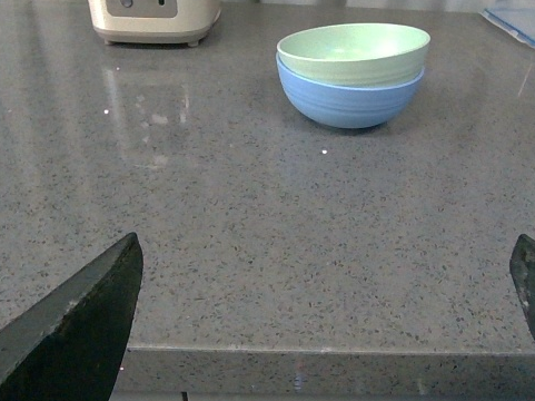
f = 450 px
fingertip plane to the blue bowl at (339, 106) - 26.0 centimeters
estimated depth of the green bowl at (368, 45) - 44.8 centimeters
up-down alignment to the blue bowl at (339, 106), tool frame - down by 7.7 centimeters
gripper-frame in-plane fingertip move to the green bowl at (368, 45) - right by 8.0 centimeters and down by 5.7 centimeters
